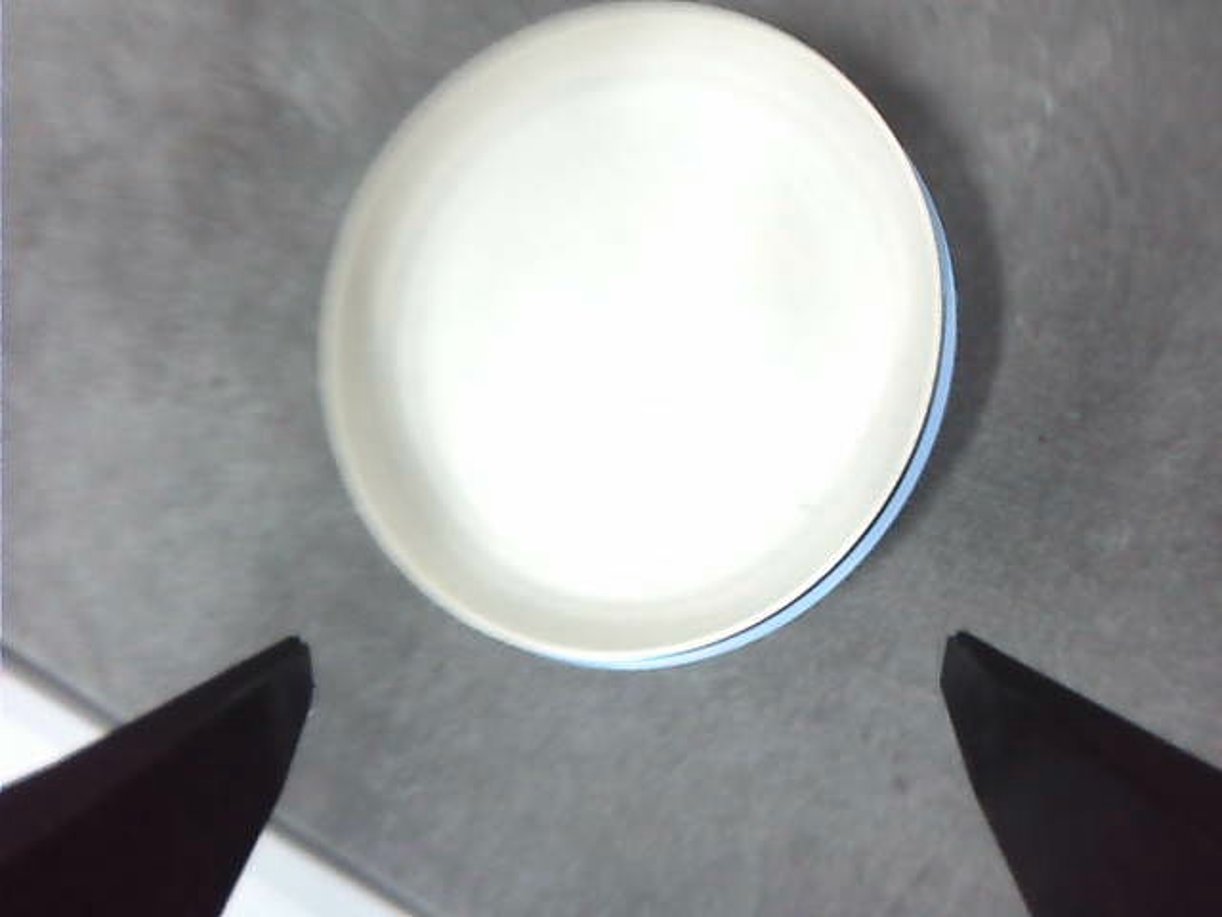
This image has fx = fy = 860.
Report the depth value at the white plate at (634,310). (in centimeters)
29.4

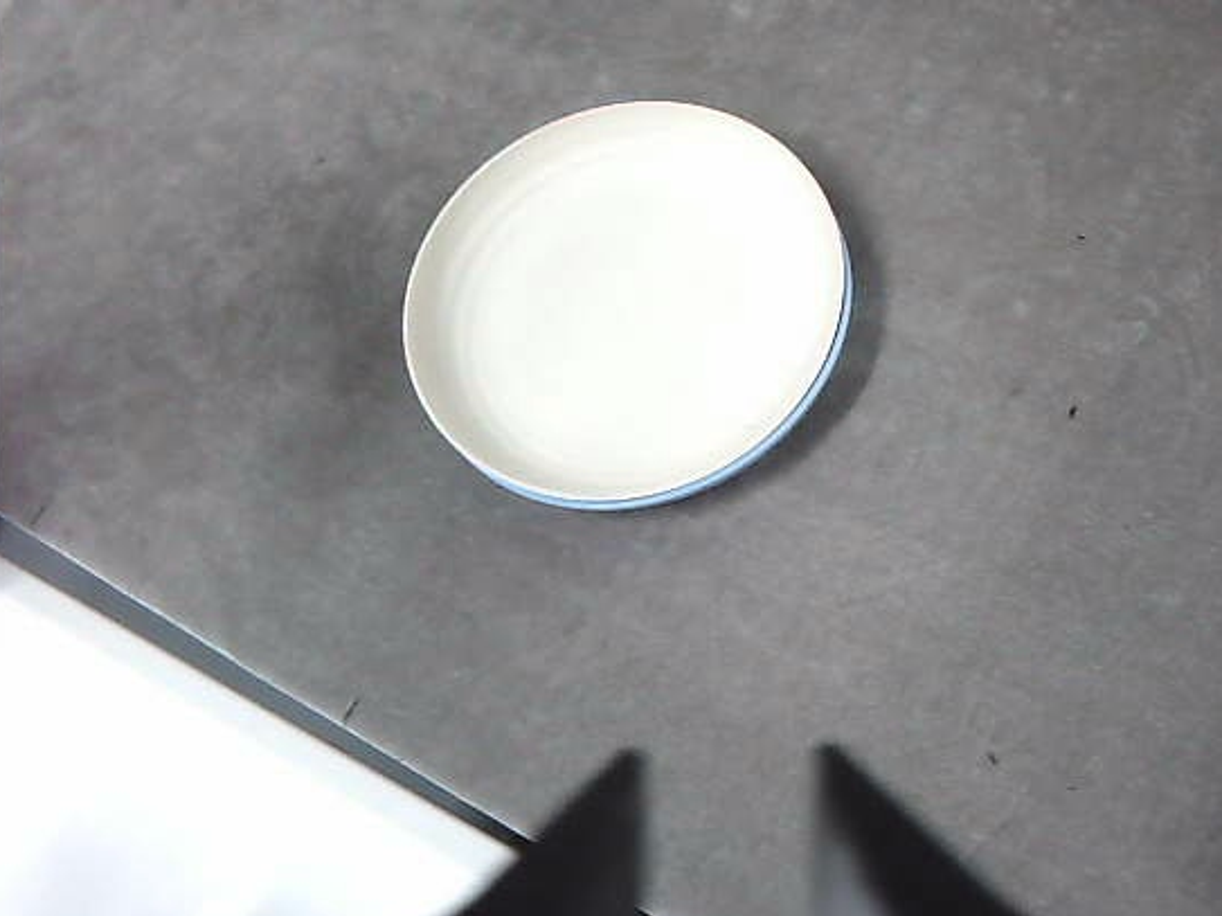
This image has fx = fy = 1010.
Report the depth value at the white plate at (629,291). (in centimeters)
48.0

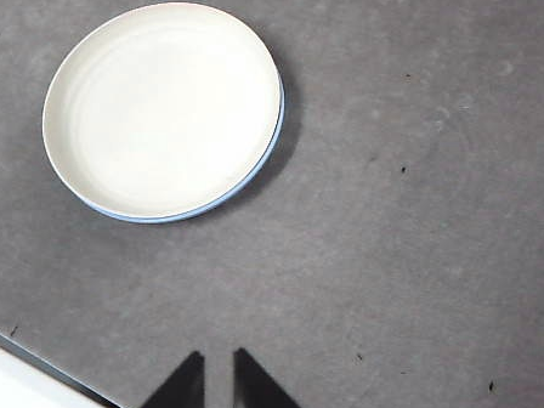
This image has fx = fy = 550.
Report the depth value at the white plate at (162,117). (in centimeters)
47.6

